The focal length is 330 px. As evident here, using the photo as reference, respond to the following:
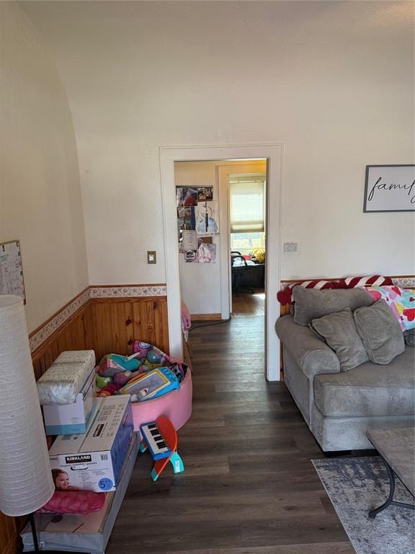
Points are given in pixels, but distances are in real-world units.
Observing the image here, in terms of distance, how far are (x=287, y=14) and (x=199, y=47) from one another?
58cm

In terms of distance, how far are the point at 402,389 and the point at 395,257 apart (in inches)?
54.0

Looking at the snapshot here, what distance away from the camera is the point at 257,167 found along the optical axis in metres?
4.57

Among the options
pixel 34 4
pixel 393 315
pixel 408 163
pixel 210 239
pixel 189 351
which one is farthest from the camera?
pixel 210 239

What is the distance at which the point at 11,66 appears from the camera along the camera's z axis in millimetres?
1705

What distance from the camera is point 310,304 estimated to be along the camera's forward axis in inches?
99.5

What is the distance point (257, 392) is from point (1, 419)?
2.15m

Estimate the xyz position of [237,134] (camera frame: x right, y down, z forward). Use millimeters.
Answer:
(241, -1148, 2670)

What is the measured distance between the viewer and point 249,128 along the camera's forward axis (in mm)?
2662

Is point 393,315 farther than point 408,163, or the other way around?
point 408,163

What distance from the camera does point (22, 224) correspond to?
1.75 metres

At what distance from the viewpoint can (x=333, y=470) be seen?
6.48 feet

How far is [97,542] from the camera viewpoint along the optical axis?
4.81 feet

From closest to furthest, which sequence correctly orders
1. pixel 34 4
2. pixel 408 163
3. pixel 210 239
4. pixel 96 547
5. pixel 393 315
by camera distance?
pixel 96 547 → pixel 34 4 → pixel 393 315 → pixel 408 163 → pixel 210 239

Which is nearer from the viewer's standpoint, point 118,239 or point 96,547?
point 96,547

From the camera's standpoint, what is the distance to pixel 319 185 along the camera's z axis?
2785 mm

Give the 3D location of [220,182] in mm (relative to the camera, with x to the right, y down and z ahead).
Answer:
(181, -1279, 4500)

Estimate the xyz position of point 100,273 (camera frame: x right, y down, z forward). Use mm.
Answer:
(-925, -34, 2861)

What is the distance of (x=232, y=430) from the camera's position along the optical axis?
238 cm

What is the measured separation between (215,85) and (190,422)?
2.55 meters

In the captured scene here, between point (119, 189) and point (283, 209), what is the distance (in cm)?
138

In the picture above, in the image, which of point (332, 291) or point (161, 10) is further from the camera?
point (332, 291)

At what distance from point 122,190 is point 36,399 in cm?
191
